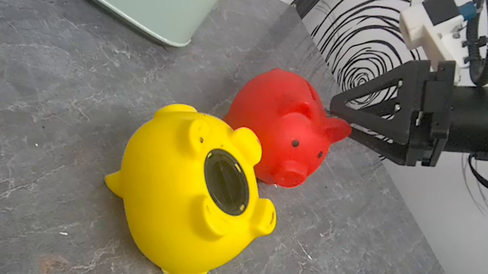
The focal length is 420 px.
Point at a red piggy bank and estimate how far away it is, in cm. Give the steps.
Position in the image: (277, 106)
Edges: (242, 88), (318, 167)
Size in pixels = √((318 - 242)² + (167 - 88)²) = 110 px
True size ≈ 11.2 cm
Depth = focal length · true size / size in pixels = 420 · 11.2 / 110 = 42.8 cm
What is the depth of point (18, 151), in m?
0.311
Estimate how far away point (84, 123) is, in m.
0.364
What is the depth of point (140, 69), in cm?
44.7
